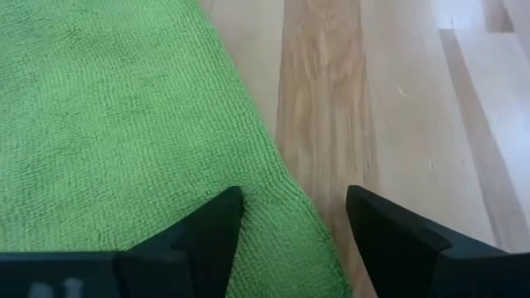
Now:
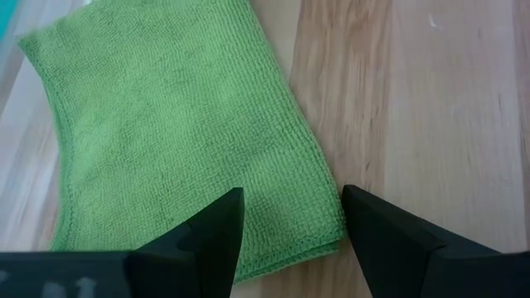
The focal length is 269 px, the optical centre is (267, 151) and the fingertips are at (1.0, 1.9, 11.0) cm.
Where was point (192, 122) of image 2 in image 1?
[152, 163]
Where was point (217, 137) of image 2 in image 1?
[190, 187]
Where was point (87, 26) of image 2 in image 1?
out of view
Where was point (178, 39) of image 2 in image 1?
[130, 62]
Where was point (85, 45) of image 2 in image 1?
out of view
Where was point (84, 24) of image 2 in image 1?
out of view
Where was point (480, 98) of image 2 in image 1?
[448, 162]
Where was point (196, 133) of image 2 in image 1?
[159, 178]
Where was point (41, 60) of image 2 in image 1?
out of view
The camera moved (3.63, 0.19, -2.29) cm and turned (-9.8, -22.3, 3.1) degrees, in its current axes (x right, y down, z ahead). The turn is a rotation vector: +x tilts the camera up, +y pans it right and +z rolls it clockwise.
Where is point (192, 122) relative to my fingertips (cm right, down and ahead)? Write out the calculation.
Same point in image 1: (152, 163)
Lens distortion: small
With the camera's turn undone = (152, 163) rotated by (9.8, 22.3, -3.1) degrees = (262, 120)
Disparity in x = 262 - 192 = 70 px
Pixels from centre = 262 - 267 = -5 px
Depth = (focal length · move right - pixels from centre · move ahead) / disparity = (269 · 3.63 - (-5) · (-2.29)) / 70 = (976.47 - 11.45) / 70 = 965.02 / 70 = 13.8 cm
Right of the camera = (x - centre x) · depth / focal length = (192 - 267) · 13.8 / 269 = -3.8 cm
Down from the camera = (y - centre y) · depth / focal length = (122 - 151) · 13.8 / 269 = -1.5 cm
From the fingertips = (right, down, depth) - fingertips = (-3.8, -1.5, 13.8) - (1.0, 1.9, 11.0) = (-4.8, -3.4, 2.8) cm
Is that point where the fingertips would close? no
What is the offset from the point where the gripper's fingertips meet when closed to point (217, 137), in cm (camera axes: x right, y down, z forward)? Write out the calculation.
Same point in image 1: (190, 187)
Lens distortion: small
With the camera's turn undone = (190, 187) rotated by (9.8, 22.3, -3.1) degrees = (298, 141)
Disparity in x = 298 - 217 = 81 px
Pixels from centre = 298 - 267 = 31 px
Depth = (focal length · move right - pixels from centre · move ahead) / disparity = (269 · 3.63 - 31 · (-2.29)) / 81 = (976.47 - (-70.99)) / 81 = 1047.46 / 81 = 12.9 cm
Right of the camera = (x - centre x) · depth / focal length = (217 - 267) · 12.9 / 269 = -2.4 cm
Down from the camera = (y - centre y) · depth / focal length = (137 - 151) · 12.9 / 269 = -0.7 cm
From the fingertips = (right, down, depth) - fingertips = (-2.4, -0.7, 12.9) - (1.0, 1.9, 11.0) = (-3.4, -2.6, 1.9) cm
Is that point where the fingertips would close? no
